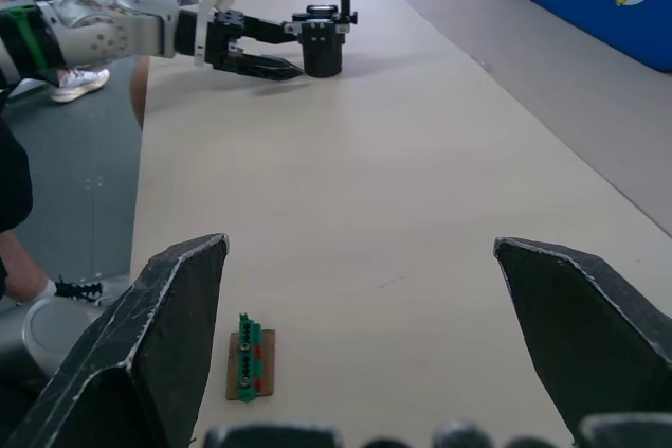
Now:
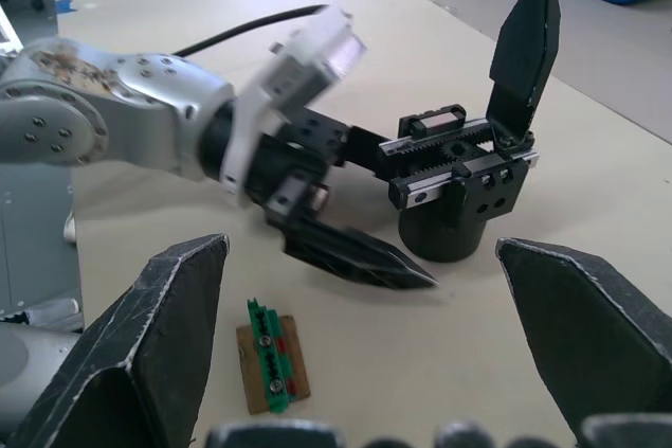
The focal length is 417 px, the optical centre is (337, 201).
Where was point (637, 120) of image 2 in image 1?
[630, 196]
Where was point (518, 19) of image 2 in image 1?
moved
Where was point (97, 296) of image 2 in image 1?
hidden
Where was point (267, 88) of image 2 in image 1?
moved
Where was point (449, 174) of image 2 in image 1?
moved
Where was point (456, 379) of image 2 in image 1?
[386, 403]
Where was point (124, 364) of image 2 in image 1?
on the gripper
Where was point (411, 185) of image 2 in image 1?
moved
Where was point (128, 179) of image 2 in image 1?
[177, 201]
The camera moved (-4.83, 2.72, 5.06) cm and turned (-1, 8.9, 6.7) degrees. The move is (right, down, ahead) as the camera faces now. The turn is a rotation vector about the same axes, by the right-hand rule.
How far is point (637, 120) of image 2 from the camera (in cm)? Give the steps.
In image 1: (630, 196)
Lens distortion: small
With the camera's turn undone = (630, 196) rotated by (1, -8.9, -6.7) degrees = (540, 162)
Parallax in x = 540 - 637 = -97 px
Pixels from centre = 540 - 337 = 203 px
Depth = (focal length * move right - pixels from centre * move ahead) / parallax = (417 * (-4.83) - 203 * 5.06) / (-97) = (-2014.11 - 1027.18) / (-97) = -3041.29 / (-97) = 31.4 cm
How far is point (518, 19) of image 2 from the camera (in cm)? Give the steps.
In image 1: it moved, so can't triangulate
Depth by eye ≈ 15.9 cm
